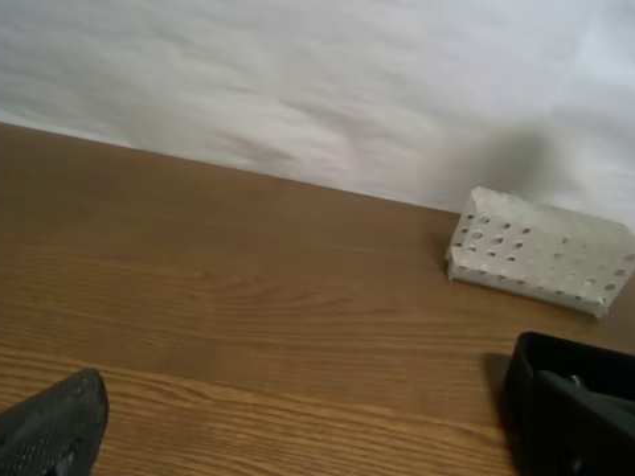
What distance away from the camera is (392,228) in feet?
1.867

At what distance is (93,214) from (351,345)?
1.002 feet

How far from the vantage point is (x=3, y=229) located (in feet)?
1.320

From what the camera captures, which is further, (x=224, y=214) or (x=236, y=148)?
(x=236, y=148)

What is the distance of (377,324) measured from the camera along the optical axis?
1.296ft

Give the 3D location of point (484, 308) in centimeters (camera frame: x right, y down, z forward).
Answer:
(17.6, 7.4, 45.1)

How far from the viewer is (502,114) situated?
0.579 metres

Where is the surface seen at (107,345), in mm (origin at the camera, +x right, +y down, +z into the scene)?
(-154, 79, 312)

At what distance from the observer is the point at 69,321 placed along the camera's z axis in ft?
1.061

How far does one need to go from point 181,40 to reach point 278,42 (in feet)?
0.409

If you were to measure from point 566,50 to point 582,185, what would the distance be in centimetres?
19.5

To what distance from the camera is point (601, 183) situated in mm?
621

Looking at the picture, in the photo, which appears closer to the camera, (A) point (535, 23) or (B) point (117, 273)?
(B) point (117, 273)

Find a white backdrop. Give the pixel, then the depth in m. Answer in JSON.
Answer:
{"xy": [294, 79], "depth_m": 0.566}

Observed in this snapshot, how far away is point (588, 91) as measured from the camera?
0.561 meters

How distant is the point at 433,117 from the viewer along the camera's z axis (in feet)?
1.918

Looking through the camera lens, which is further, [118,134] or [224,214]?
[118,134]

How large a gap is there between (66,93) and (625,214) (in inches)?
32.66
